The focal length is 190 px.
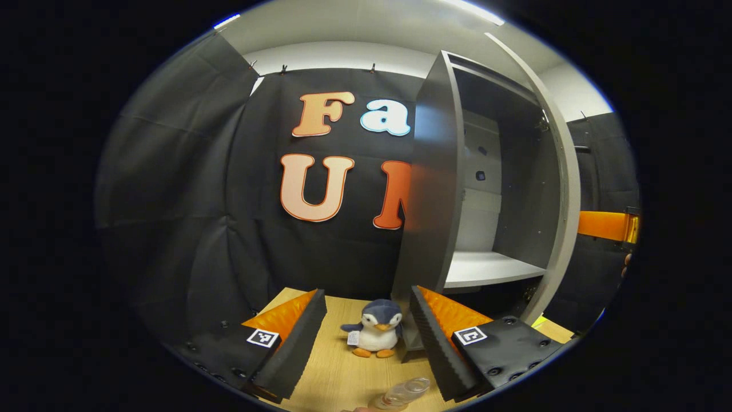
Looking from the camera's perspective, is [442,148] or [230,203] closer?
[442,148]

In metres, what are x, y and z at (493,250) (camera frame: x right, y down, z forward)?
(0.467, 0.175, 0.566)

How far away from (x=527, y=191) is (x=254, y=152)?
1086 millimetres

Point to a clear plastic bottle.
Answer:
(405,392)

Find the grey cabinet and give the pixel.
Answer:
(563, 189)

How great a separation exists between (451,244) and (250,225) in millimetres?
782

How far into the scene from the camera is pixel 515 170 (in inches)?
19.31

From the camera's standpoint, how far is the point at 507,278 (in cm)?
28.3

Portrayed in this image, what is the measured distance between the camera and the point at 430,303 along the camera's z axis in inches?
4.51

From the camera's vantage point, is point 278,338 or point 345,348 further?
point 345,348

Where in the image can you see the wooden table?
(337, 377)

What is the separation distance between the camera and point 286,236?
727 millimetres

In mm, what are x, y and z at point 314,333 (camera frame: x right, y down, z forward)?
(-39, 100, 99)

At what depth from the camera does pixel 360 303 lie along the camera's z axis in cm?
68.8

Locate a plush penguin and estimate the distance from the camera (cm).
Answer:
[376, 332], 35.9 cm

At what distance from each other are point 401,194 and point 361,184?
0.162 m

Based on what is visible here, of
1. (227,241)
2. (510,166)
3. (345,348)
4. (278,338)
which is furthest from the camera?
(227,241)

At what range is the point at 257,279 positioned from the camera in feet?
2.319

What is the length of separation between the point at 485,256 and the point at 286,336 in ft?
1.919

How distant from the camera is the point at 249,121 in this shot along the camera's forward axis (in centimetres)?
64.3

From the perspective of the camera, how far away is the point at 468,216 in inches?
22.44
